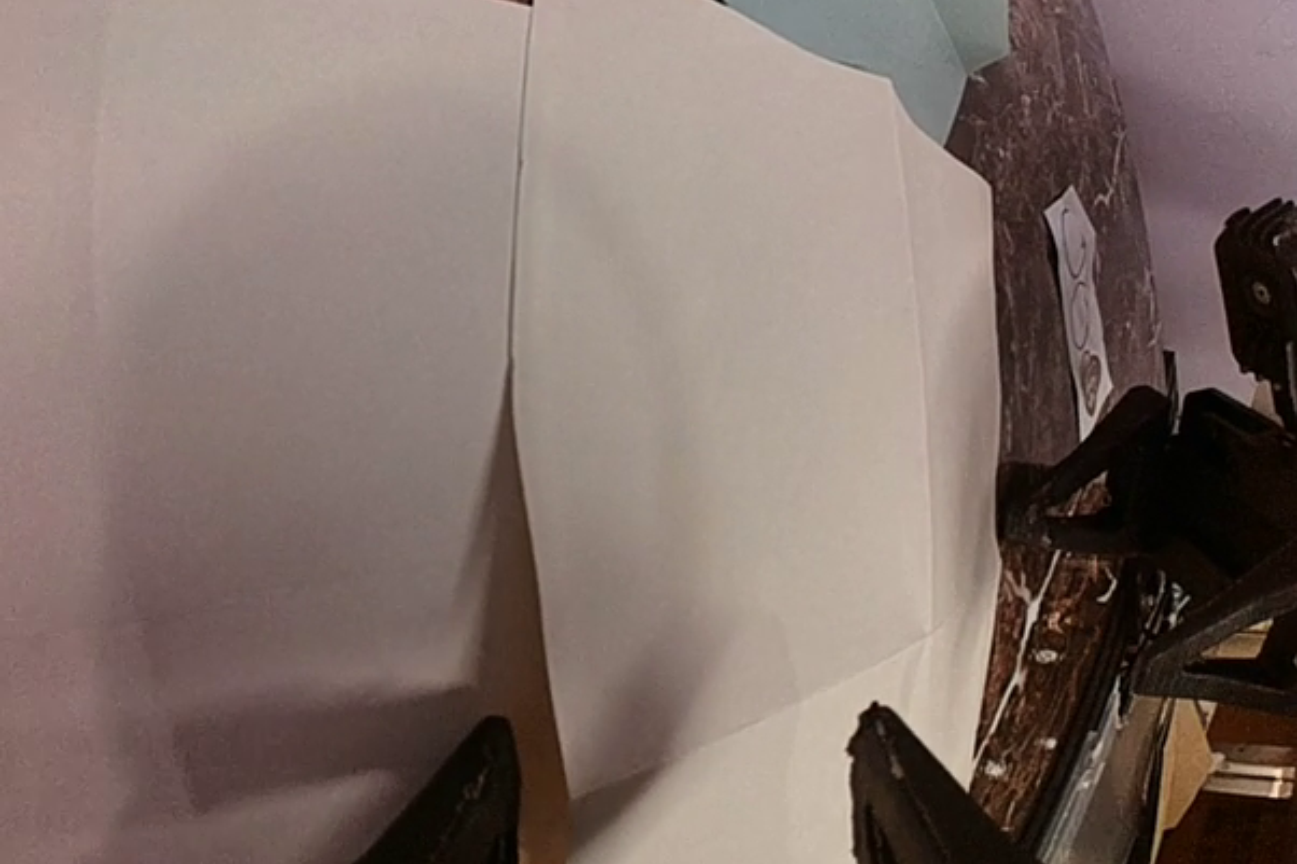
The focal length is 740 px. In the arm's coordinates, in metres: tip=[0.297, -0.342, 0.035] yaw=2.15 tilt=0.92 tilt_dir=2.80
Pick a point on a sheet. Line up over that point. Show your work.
Sheet: at (261, 143)
Where the gripper would land: (592, 709)
Gap right in the image ≈ -0.051 m
Gap up in the image ≈ 0.079 m
Image right, in the arm's axes = (cos(yaw), sin(yaw)) = (cos(2.15), sin(2.15)) = (-0.547, 0.837)
Image up, in the arm's axes = (-sin(yaw), cos(yaw)) = (-0.837, -0.547)
Move = gap right × image right + gap up × image up = -0.051 × (-0.547, 0.837) + 0.079 × (-0.837, -0.547) = (-0.038, -0.086) m
Goal = tip + move = (0.297, -0.342) + (-0.038, -0.086) = (0.259, -0.428) m
Distance to move = √((-0.038)² + (-0.086)²) = 0.094 m
Lined up before moving (within 0.02 m)? 0.094 ≥ 0.02, so no
